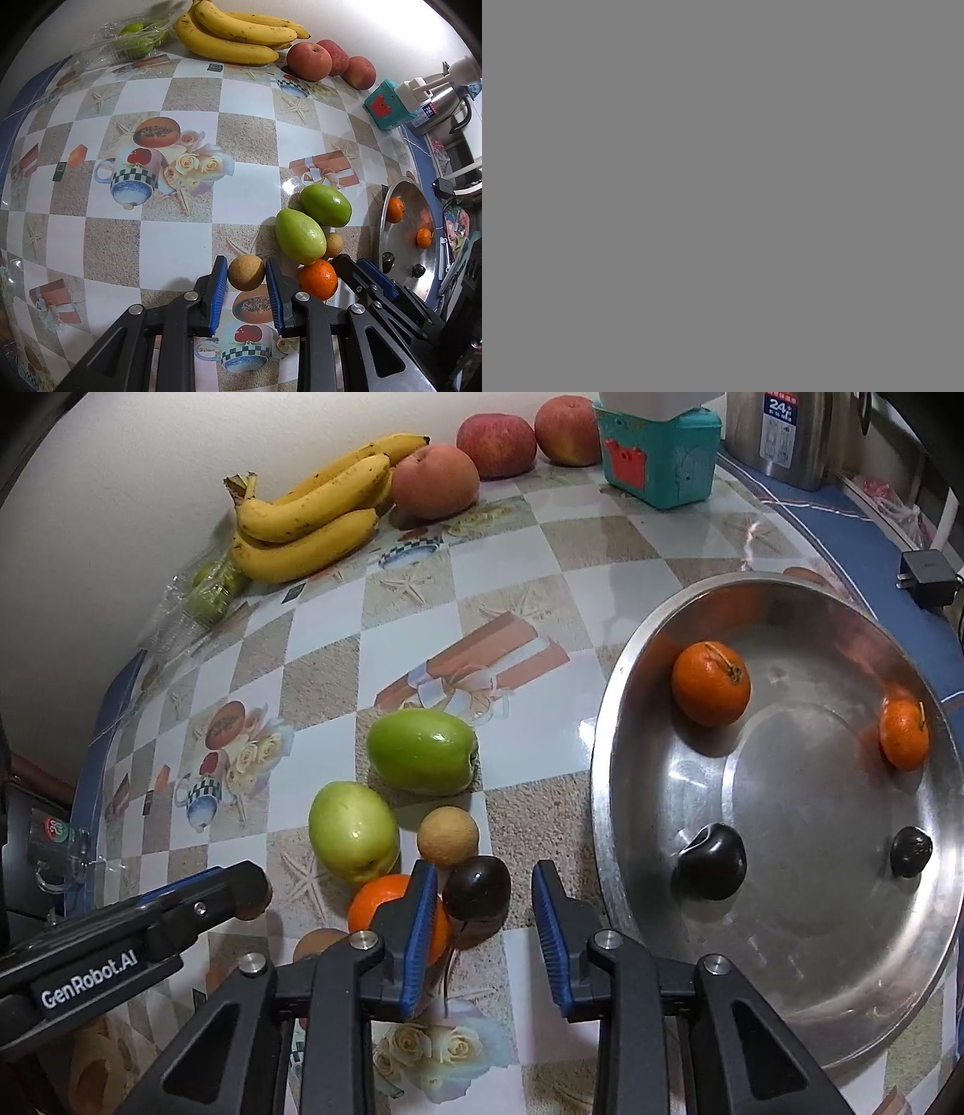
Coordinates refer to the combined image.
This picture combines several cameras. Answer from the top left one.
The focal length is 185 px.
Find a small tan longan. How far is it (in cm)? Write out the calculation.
Location: (246, 273)
Edge pixels: (246, 253), (246, 291)
Apparent span = 291 − 253 = 38 px
Physical span ≈ 2.6 cm
Distance = focal length × physical span ÷ apparent span = 185 × 2.6 ÷ 38 = 12.7 cm
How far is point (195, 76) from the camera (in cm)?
18.8
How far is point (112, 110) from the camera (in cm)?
15.7
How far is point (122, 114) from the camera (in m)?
0.16
